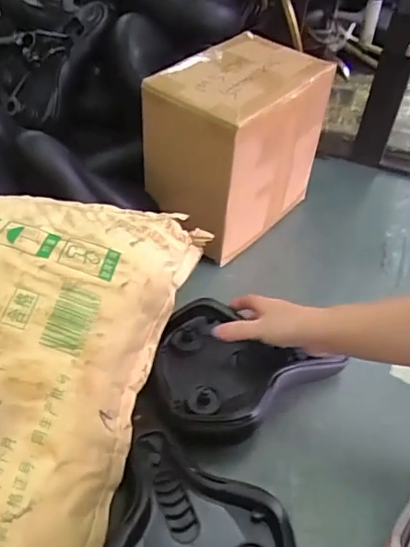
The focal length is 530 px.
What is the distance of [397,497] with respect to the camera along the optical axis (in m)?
0.583

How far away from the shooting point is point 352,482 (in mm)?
599

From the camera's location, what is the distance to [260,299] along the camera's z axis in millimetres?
643

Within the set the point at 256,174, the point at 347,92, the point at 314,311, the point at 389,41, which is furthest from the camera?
the point at 347,92

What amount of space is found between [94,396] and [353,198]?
0.685m

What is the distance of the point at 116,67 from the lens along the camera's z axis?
2.904 feet

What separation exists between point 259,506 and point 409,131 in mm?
871

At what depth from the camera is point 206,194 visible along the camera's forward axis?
81.1 cm

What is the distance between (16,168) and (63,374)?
0.333 metres

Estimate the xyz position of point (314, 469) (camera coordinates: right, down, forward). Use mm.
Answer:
(127, 227, 609)

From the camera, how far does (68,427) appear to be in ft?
1.510

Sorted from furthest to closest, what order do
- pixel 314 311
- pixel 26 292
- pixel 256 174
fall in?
pixel 256 174, pixel 314 311, pixel 26 292

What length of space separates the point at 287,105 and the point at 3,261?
1.399 feet

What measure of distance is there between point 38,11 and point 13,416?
0.677 m

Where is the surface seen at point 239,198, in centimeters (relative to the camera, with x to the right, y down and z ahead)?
(4.8, -10.5, 76.4)

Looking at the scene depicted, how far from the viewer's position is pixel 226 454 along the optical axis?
61.3 centimetres

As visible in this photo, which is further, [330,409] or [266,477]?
[330,409]

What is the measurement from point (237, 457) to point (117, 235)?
29.0cm

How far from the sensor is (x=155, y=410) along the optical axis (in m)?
0.594

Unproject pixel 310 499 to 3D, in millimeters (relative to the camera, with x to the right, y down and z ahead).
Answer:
(117, 254, 587)

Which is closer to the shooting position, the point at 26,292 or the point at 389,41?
the point at 26,292

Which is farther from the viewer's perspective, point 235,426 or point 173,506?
point 235,426

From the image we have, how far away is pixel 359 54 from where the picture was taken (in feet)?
3.956
